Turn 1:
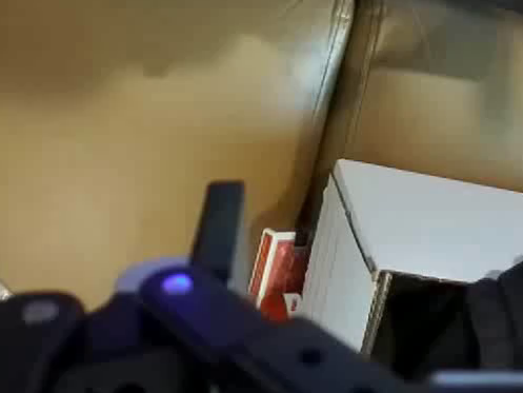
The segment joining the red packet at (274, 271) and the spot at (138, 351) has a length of 61.6 cm.
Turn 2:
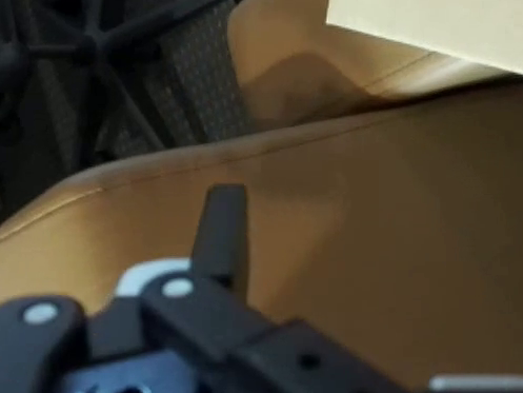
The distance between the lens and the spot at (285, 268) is 35.9 cm.
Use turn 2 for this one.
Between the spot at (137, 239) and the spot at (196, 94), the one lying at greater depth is the spot at (196, 94).
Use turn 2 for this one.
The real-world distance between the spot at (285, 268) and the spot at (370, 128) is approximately 8.6 cm.
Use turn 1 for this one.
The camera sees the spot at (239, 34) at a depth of 75.0 cm.
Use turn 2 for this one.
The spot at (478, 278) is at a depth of 38.3 cm.
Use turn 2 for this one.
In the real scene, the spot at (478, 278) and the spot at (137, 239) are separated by 16.8 cm, point to point.
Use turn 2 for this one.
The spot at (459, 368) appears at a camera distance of 36.9 cm.
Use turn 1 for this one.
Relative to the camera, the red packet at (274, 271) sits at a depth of 72.8 cm.
